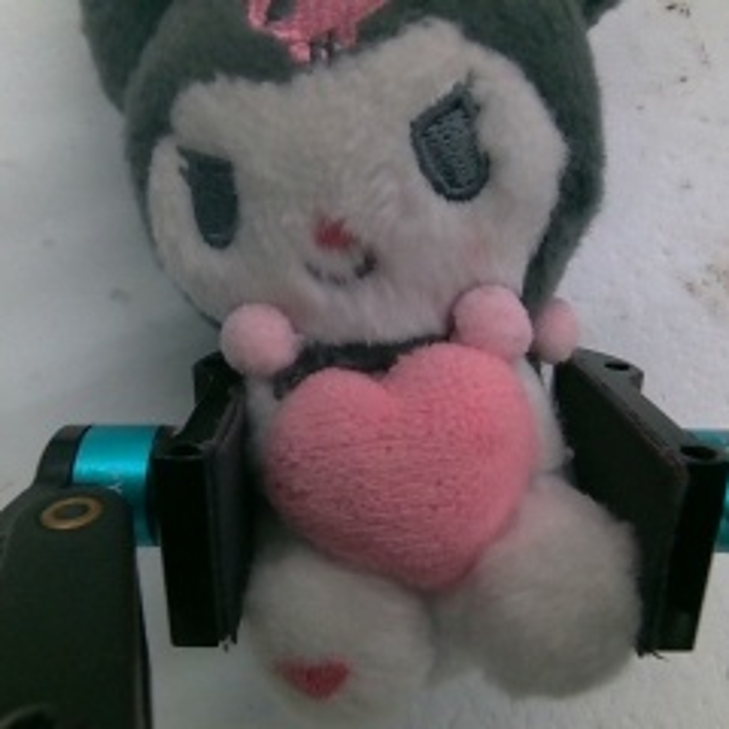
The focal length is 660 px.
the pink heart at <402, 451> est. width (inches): 1
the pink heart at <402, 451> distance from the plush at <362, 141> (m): 0.03
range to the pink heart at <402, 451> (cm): 6
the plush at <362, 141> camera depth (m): 0.07
